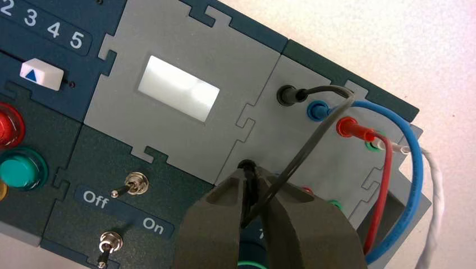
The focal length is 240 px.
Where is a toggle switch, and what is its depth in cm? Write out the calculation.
Pixel: (136, 183)
Endpoints: (128, 175), (130, 194)
Apparent span = sqrt((130 - 128)^2 + (194 - 175)^2) = 19 px
Actual span: about 1.3 cm
Distance = focal length * actual span / apparent span = 240 * 1.3 / 19 = 16.4 cm
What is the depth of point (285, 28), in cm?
23.0
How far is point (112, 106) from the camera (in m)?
0.161
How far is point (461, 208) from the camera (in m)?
0.267
